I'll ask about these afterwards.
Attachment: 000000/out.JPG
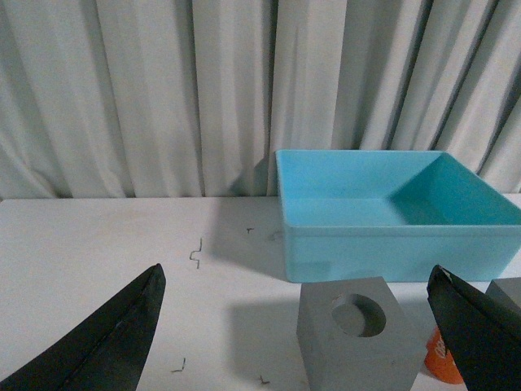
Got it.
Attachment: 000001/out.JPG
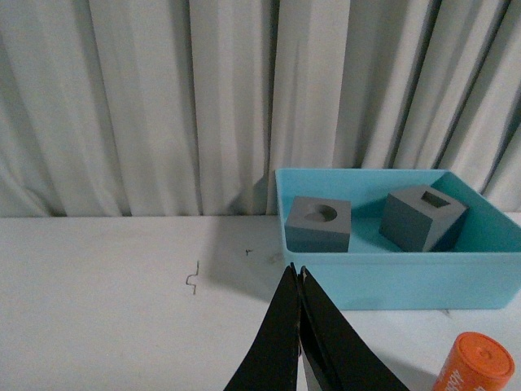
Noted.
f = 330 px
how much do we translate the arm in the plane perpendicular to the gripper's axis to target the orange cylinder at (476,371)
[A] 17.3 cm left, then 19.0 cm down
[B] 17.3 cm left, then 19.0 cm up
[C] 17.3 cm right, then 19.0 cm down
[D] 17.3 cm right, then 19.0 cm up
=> [C]
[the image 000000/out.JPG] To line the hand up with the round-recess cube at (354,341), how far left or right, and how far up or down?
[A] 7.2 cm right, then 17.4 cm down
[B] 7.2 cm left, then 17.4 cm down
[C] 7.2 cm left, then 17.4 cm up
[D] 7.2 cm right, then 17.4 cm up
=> [A]
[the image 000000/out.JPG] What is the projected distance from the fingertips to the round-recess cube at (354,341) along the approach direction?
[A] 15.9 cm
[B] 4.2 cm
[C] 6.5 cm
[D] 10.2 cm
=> [D]
